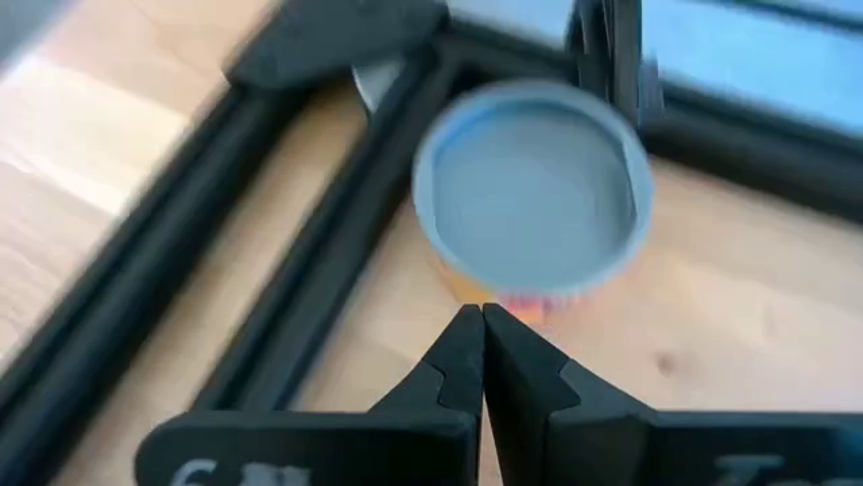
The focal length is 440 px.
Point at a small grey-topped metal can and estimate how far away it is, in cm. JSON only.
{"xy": [534, 181], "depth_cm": 12.8}
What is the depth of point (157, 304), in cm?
14.0
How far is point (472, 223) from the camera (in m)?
0.125
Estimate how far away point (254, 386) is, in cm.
12.1
